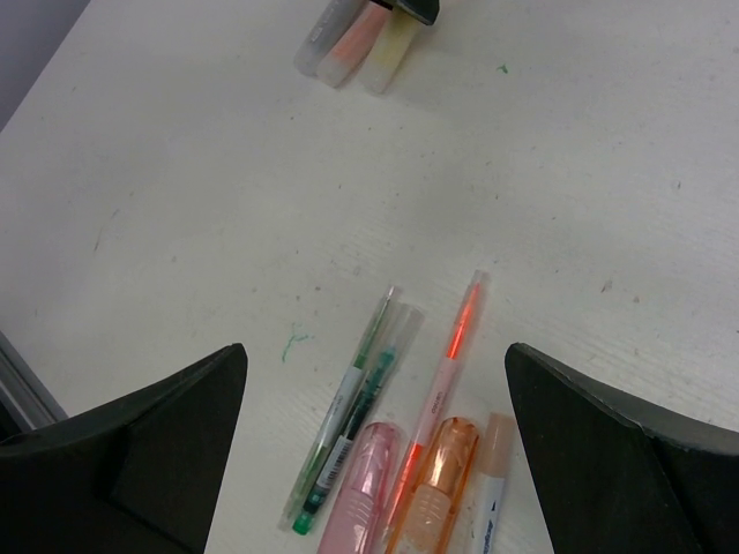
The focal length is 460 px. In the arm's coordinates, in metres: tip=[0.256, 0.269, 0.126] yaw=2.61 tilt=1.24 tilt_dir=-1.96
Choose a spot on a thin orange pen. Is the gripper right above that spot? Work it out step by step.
Thin orange pen: at (468, 316)
Where the gripper would land: (452, 378)
Gap right in the picture ~ 0.010 m
Gap up in the picture ~ 0.034 m
Picture right, in the arm's axes = (cos(yaw), sin(yaw)) = (cos(2.61), sin(2.61)) = (-0.862, 0.507)
Picture up, in the arm's axes = (-sin(yaw), cos(yaw)) = (-0.507, -0.862)
Move = gap right * picture right + gap up * picture up = 0.010 * (-0.862, 0.507) + 0.034 * (-0.507, -0.862) = (-0.026, -0.024) m
Target = tip + move = (0.256, 0.269) + (-0.026, -0.024) = (0.230, 0.245) m
Length of the move = sqrt((-0.026)**2 + (-0.024)**2) = 0.035 m
Lined up (within 0.02 m)? 0.035 >= 0.02, so no
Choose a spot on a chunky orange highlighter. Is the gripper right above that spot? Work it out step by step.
Chunky orange highlighter: at (422, 531)
Where the gripper would land: (452, 378)
Gap right in the picture ~ -0.017 m
Gap up in the picture ~ -0.074 m
Picture right, in the arm's axes = (cos(yaw), sin(yaw)) = (cos(2.61), sin(2.61)) = (-0.862, 0.507)
Picture up, in the arm's axes = (-sin(yaw), cos(yaw)) = (-0.507, -0.862)
Move = gap right * picture right + gap up * picture up = -0.017 * (-0.862, 0.507) + (-0.074) * (-0.507, -0.862) = (0.052, 0.055) m
Target = tip + move = (0.256, 0.269) + (0.052, 0.055) = (0.308, 0.324) m
Length of the move = sqrt(0.052**2 + 0.055**2) = 0.076 m
Lined up (within 0.02 m)? 0.076 >= 0.02, so no
